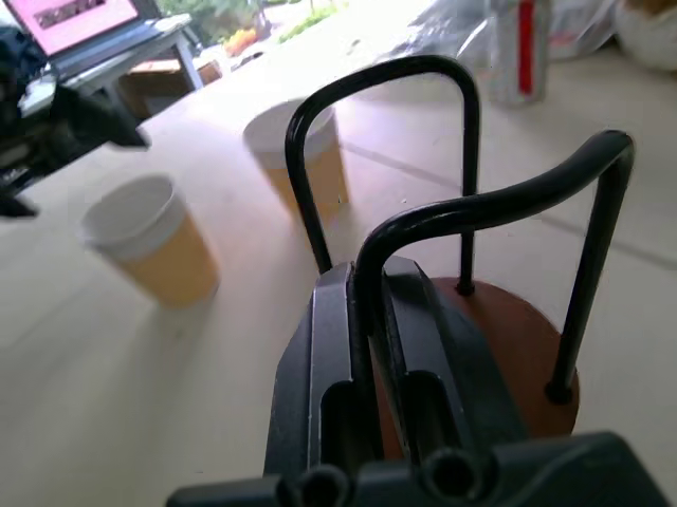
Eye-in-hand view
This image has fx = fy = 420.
What is the distance between the camera and pixel (226,279)? About 32.8 centimetres
How far back from the lens is pixel (505,198)? About 7.2 centimetres
In this image, which is closer: pixel (360,179) or pixel (579,25)? Pixel (360,179)
For pixel (655,461) and pixel (326,148), which is farther from the camera? Pixel (326,148)
